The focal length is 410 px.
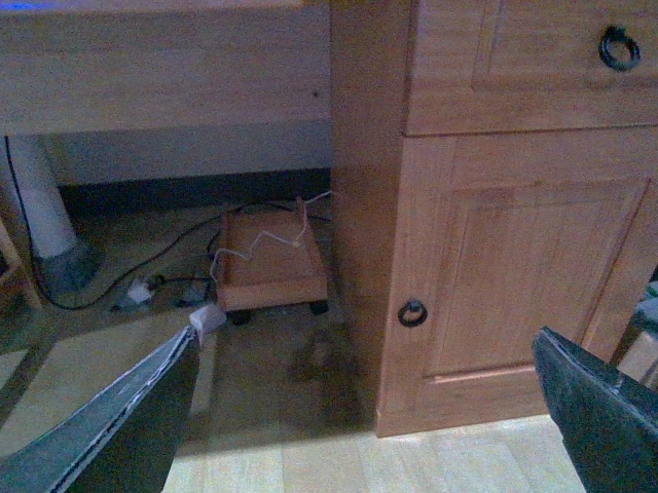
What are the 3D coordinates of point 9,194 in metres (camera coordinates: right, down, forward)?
(-0.825, -0.147, 1.048)

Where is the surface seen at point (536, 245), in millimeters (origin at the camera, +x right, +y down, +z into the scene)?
(271, -7, 533)

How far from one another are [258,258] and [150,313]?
35.2cm

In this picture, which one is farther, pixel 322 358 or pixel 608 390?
pixel 322 358

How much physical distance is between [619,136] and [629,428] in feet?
1.650

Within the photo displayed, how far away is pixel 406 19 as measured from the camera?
1.313ft

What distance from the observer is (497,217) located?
19.57 inches

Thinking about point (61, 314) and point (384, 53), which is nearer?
point (384, 53)

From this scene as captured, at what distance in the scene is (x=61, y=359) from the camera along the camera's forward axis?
103.8 centimetres

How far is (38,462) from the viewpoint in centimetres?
6.1

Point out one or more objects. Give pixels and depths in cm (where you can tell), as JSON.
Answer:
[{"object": "ring handle", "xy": [618, 48]}, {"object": "cabinet door", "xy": [503, 278], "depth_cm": 55.6}]

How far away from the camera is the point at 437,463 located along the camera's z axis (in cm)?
72.2

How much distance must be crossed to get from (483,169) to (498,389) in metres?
0.404

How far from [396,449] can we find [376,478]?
68 millimetres

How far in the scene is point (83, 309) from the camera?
3.967 ft

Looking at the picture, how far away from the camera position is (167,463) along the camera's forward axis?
0.086 meters

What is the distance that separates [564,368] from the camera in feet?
0.290

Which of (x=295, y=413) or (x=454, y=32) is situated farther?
(x=295, y=413)
